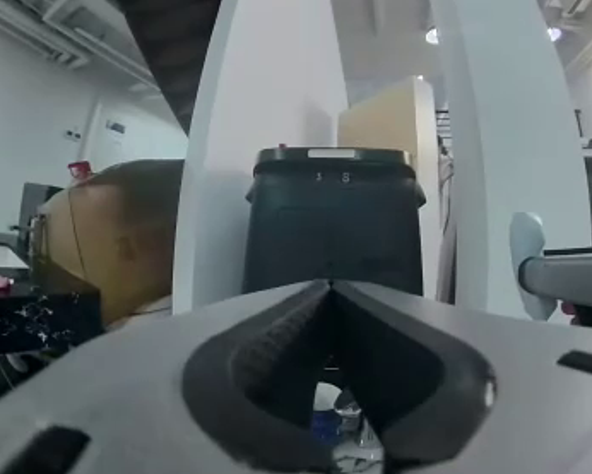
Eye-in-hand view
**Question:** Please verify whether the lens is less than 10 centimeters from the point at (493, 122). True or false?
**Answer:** False

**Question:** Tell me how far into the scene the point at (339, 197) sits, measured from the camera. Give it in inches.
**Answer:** Around 28.5 inches

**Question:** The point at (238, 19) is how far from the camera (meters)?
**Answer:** Around 0.822 meters

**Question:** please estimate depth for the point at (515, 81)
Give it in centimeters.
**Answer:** Around 31.4 centimeters

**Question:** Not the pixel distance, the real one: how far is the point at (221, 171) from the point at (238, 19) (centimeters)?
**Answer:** Around 66.2 centimeters

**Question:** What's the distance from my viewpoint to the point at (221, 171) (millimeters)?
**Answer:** Around 922 millimeters

